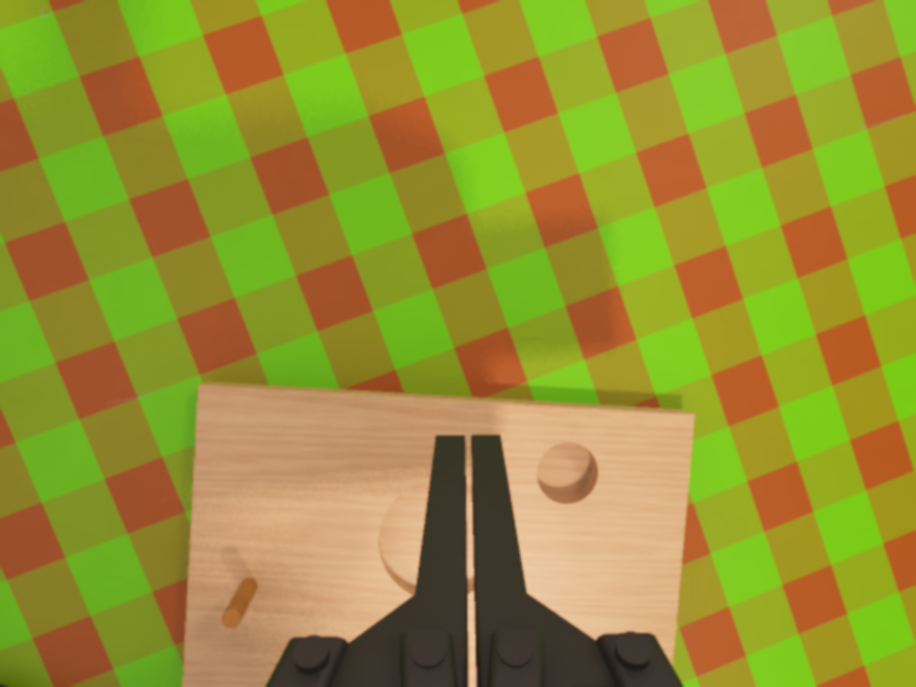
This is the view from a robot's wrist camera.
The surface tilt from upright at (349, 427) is 90 degrees.
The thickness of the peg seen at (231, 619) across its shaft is 0.4 cm.
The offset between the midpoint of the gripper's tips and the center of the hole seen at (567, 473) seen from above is 3.4 cm.
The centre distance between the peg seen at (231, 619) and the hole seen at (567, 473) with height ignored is 8.7 cm.
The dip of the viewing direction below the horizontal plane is 84 degrees.
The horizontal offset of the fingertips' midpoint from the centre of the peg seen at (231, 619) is 6.6 cm.
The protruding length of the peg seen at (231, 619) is 1.8 cm.
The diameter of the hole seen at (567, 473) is 1.7 cm.
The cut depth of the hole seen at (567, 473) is 0.6 cm.
